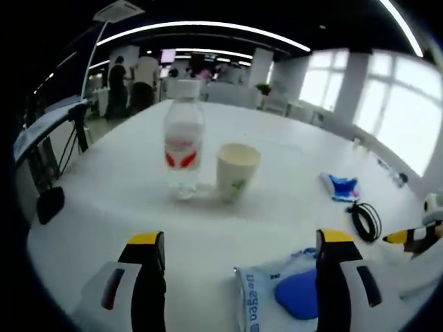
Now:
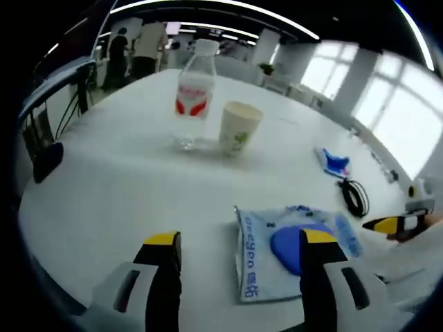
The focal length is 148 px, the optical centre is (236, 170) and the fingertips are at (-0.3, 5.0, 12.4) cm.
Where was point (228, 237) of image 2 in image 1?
[229, 292]
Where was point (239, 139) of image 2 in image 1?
[237, 186]
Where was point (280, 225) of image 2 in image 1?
[285, 274]
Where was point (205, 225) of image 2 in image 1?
[205, 282]
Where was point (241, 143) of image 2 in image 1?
[240, 189]
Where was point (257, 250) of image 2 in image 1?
[260, 303]
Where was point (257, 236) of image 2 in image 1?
[260, 290]
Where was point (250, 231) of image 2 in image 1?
[252, 287]
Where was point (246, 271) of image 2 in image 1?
[248, 325]
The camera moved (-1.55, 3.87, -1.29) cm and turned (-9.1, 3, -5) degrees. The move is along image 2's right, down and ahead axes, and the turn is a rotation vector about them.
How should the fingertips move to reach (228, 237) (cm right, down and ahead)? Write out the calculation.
In image 1: (229, 292)
Lens distortion: too large to triangulate
Depth ≈ 15.7 cm
Right of the camera ≈ -0.9 cm
Down from the camera ≈ 7.7 cm
Offset = (right, down, depth) - fingertips = (-0.9, 7.7, 15.7) - (-0.3, 5.0, 12.4) = (-0.6, 2.7, 3.3) cm
Would closing now pinch that exact spot? no
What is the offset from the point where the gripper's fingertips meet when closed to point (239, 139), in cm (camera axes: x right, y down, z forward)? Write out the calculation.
In image 1: (237, 186)
Lens distortion: small
Corrected for the turn = (237, 186) rotated by (9.1, -3, 5) degrees = (229, 162)
Parallax in y = 162 - 139 = 23 px
Pixels from centre = 162 - 170 = -8 px
Depth = (focal length · move down - pixels from centre · move ahead) / parallax = (148 · 3.87 - (-8) · (-1.29)) / 23 = (572.76 - 10.32) / 23 = 562.44 / 23 = 24.5 cm
Right of the camera = (x - centre x) · depth / focal length = (239 - 236) · 24.5 / 148 = 0.5 cm
Down from the camera = (y - centre y) · depth / focal length = (139 - 170) · 24.5 / 148 = -5.1 cm
Offset = (right, down, depth) - fingertips = (0.5, -5.1, 24.5) - (-0.3, 5.0, 12.4) = (0.8, -10.1, 12.1) cm
Would closing now pinch that exact spot? no
